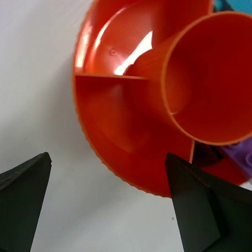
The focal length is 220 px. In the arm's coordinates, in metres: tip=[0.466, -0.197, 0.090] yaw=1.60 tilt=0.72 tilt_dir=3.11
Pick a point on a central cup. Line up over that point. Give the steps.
Central cup: pixel (224, 82)
Spot straight below the gripper: (105, 139)
Gap right in the picture ≈ 0.084 m
Gap up in the picture ≈ 0.052 m
Picture right, in the arm's axes = (cos(yaw), sin(yaw)) = (cos(1.60), sin(1.60)) = (-0.029, 1.000)
Picture up, in the arm's axes = (-sin(yaw), cos(yaw)) = (-1.000, -0.029)
Move = gap right × picture right + gap up × picture up = 0.084 × (-0.029, 1.000) + 0.052 × (-1.000, -0.029) = (-0.054, 0.082) m
Goal = tip + move = (0.466, -0.197) + (-0.054, 0.082) = (0.412, -0.115) m
Length of the move = √((-0.054)² + 0.082²) = 0.098 m
Already lined up (within 0.02 m)? 0.098 ≥ 0.02, so no
